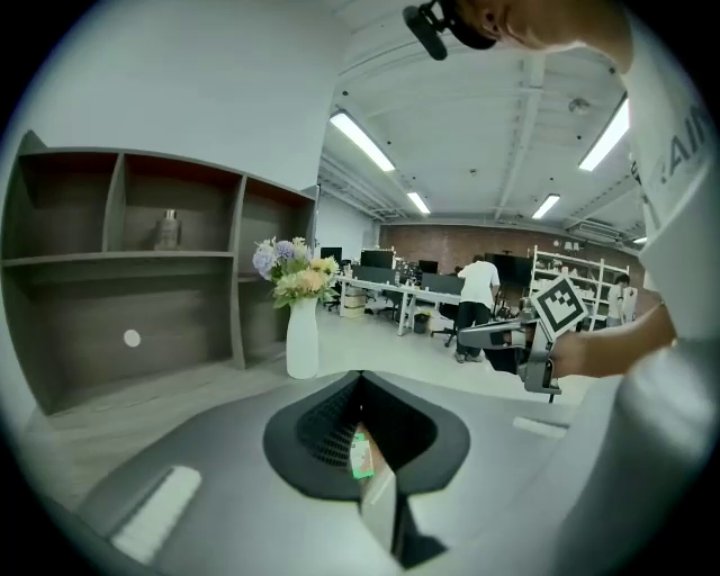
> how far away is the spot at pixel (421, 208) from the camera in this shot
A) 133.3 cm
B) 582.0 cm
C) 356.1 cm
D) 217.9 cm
C)
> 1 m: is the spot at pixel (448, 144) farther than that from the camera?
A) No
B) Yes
B)
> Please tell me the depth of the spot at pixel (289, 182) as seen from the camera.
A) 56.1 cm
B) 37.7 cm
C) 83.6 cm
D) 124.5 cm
A)
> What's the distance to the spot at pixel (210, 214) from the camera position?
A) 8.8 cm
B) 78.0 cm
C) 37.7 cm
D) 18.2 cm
C)
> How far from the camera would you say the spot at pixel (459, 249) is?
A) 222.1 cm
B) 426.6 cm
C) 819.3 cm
B)
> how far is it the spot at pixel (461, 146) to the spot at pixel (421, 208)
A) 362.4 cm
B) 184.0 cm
B)
